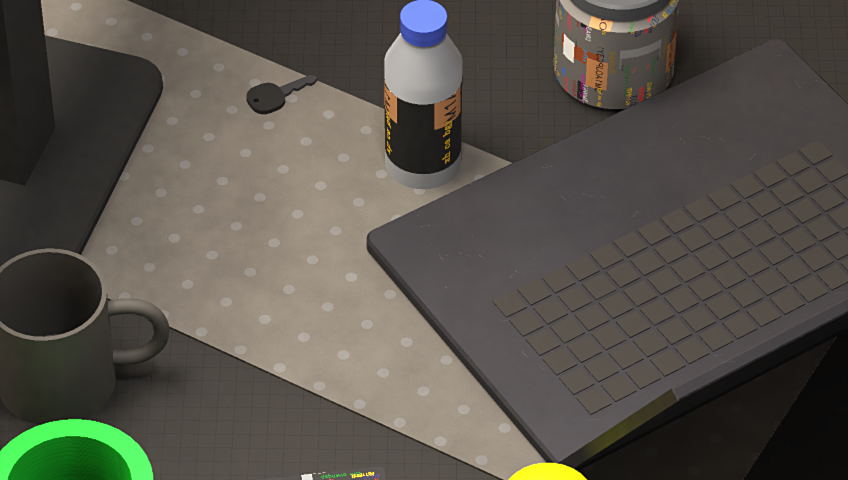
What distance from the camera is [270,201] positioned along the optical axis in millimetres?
2278

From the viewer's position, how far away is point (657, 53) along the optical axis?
2.303 metres

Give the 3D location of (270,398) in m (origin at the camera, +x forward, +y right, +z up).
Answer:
(2.168, -0.097, -0.101)

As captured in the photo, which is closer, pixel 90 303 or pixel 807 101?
pixel 90 303

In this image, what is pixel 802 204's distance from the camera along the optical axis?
2.260 metres

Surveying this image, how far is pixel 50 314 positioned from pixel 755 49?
530 mm

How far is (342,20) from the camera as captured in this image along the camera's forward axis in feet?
7.856

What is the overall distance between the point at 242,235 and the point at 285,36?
189 millimetres

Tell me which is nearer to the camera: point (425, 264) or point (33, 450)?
point (33, 450)

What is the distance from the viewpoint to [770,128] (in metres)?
2.307

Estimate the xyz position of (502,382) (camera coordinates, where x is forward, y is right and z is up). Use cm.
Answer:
(215.9, 5.0, -9.0)

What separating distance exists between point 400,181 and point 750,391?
28.6 centimetres

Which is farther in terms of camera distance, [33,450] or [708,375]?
[33,450]

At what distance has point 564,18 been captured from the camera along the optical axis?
2296mm

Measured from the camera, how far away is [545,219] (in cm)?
225.1

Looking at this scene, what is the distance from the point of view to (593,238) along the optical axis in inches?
88.21

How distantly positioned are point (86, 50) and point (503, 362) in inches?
15.68
